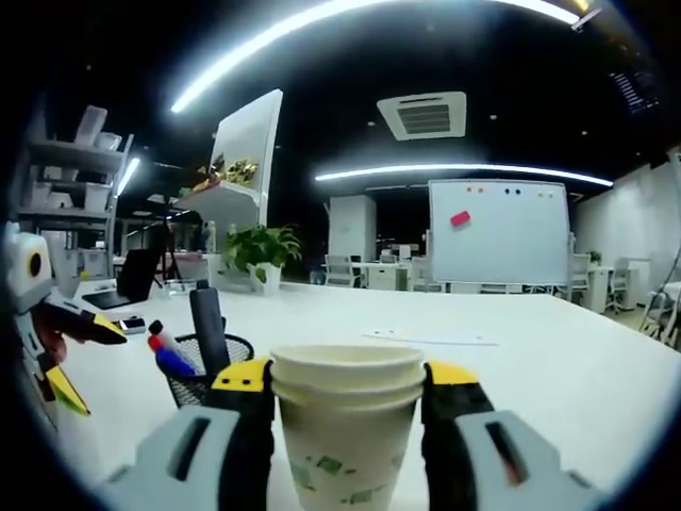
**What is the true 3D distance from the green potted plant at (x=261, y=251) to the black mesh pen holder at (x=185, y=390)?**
0.812 metres

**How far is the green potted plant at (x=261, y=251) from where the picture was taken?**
0.870 metres

